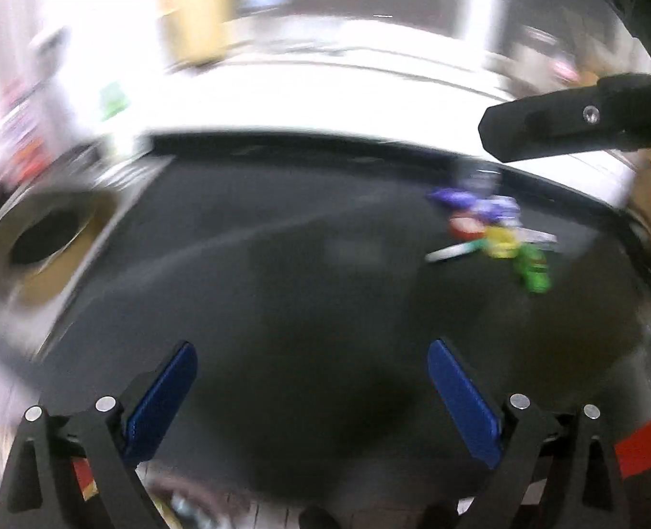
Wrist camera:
**Is the dark countertop at x=290, y=260 further away from the camera than the spot at pixel x=371, y=111?**
no

**Estimate the camera's range to the spot at pixel x=336, y=321.**
Roughly 28.9 cm.

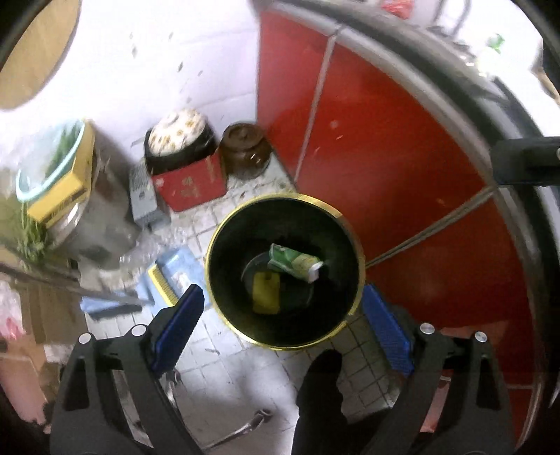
**Is the bin at x=224, y=224 further away from the camera than the yellow sponge at x=266, y=293?**
no

**Estimate the camera's range to the tube at x=295, y=263.**
Roughly 46.4 cm.

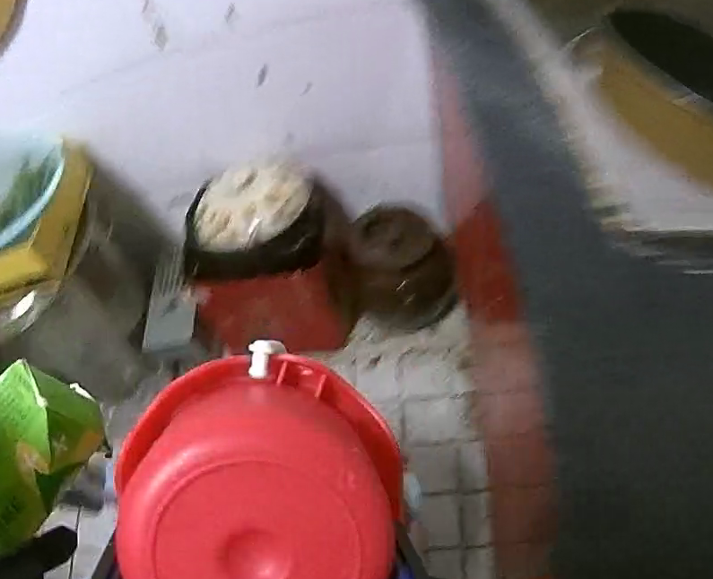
**Is the spot at pixel x=31, y=332 further away from the camera than the red cup at x=256, y=525?**
yes

**Estimate the camera's range to the spot at pixel x=291, y=184.**
Roughly 94.3 cm.

